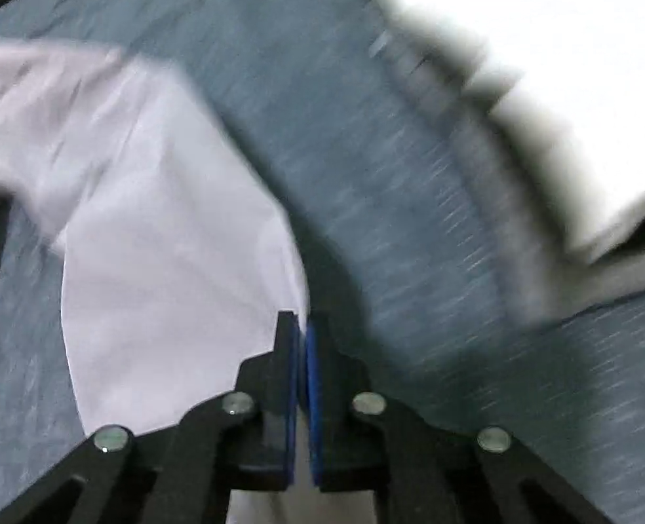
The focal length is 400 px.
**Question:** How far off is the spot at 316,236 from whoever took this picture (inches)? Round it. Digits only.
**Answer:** 8

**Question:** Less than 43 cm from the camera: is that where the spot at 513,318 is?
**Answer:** Yes

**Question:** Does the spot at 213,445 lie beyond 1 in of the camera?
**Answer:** Yes

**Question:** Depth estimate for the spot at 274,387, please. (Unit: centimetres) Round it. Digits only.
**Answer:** 8

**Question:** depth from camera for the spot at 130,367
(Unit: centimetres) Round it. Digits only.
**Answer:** 17

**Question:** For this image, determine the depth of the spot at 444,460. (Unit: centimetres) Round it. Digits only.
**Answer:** 7

